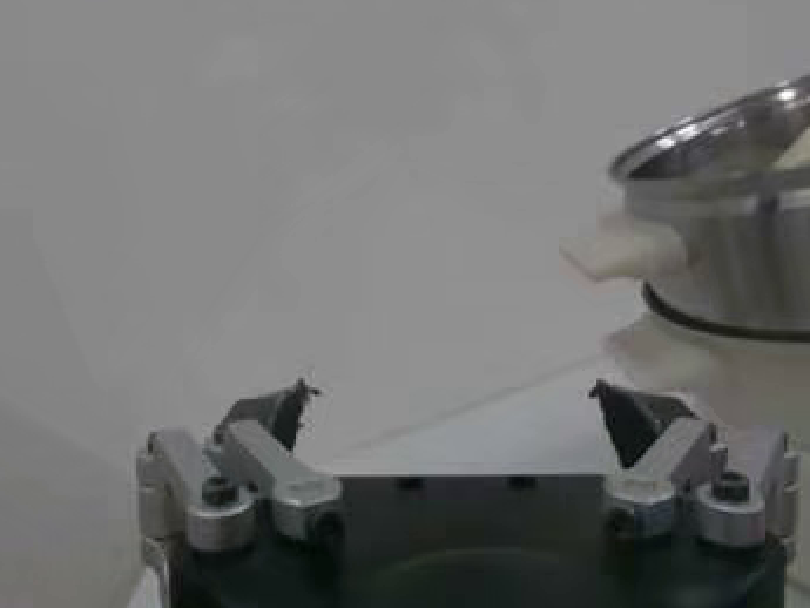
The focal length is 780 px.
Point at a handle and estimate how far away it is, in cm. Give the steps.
Position in the image: (625, 250)
Edges: (562, 249), (681, 242)
Span in the image = √((681 - 562)² + (249 - 242)²) = 119 px
Physical span ≈ 5.4 cm
Distance = focal length · physical span / span in the image = 780 · 5.4 / 119 = 35.4 cm
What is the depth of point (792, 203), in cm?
27.2
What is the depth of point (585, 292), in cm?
73.7
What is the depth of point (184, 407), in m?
0.693
